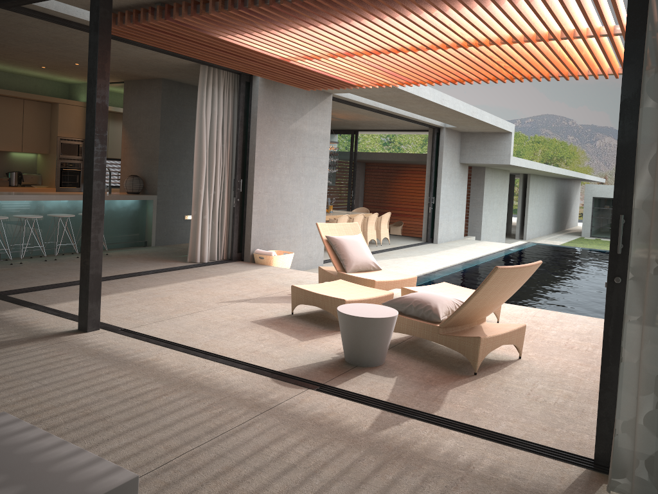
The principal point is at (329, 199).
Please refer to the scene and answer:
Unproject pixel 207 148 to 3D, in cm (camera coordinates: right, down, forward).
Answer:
(-181, -76, 849)

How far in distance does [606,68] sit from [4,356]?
6673 millimetres

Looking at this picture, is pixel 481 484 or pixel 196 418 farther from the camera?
pixel 196 418

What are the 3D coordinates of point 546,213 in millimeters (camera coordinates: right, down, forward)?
(11158, 714, 29131)

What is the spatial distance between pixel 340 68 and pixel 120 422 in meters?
5.15

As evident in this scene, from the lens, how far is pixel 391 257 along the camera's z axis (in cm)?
1261

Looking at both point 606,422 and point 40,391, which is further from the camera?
point 40,391

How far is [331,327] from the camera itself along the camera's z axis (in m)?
5.33

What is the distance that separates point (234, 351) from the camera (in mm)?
4448

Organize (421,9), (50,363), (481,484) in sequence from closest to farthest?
(481,484) → (50,363) → (421,9)

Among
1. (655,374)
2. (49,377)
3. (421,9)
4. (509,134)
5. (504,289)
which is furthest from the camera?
(509,134)

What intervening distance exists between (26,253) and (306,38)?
17.8ft

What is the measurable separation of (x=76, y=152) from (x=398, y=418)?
9.45m

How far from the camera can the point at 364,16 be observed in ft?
15.9

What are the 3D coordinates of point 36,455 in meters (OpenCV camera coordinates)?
(-1.13, 0.99, 2.19)

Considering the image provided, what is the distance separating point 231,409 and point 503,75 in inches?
212

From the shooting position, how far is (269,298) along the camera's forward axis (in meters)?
6.40

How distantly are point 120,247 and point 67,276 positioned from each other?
273 cm

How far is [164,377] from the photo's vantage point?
3.76 metres

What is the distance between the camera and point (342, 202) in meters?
18.5

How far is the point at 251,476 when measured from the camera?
2591 mm

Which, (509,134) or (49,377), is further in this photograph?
(509,134)

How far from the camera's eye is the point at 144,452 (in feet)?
9.04
